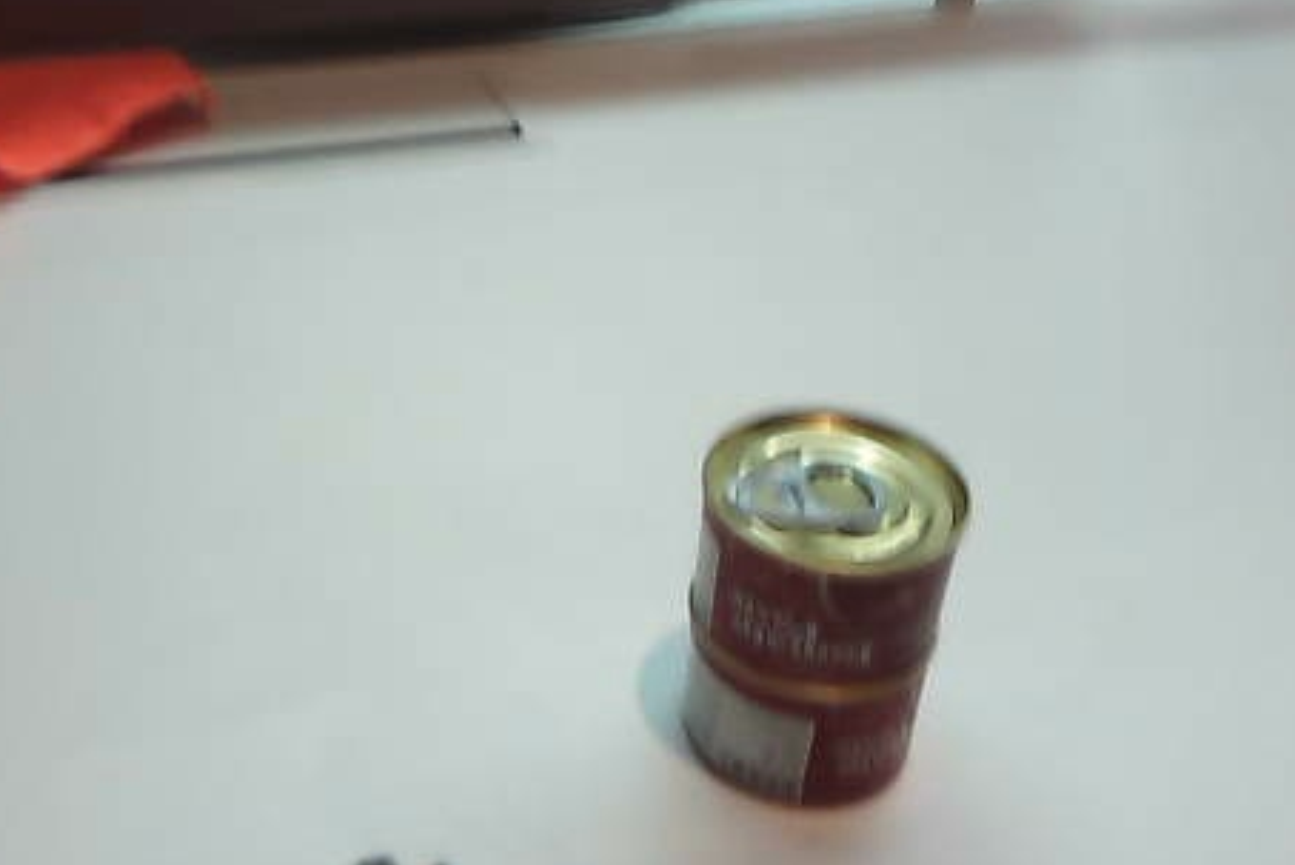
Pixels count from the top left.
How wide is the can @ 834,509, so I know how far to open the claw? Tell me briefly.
Approximately 51 mm.
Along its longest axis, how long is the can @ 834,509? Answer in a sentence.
It measures roughly 85 mm.
